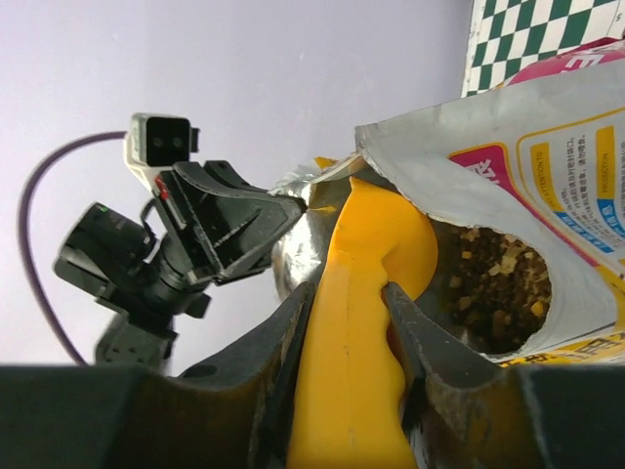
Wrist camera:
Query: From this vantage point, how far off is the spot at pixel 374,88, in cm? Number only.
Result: 78.0
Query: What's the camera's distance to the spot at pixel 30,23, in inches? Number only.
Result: 28.1
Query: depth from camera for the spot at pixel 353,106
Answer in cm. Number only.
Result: 78.0
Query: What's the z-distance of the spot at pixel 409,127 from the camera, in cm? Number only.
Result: 20.8
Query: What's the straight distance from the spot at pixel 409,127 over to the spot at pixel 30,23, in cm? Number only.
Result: 76.0
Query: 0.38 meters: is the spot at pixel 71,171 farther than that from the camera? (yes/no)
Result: yes
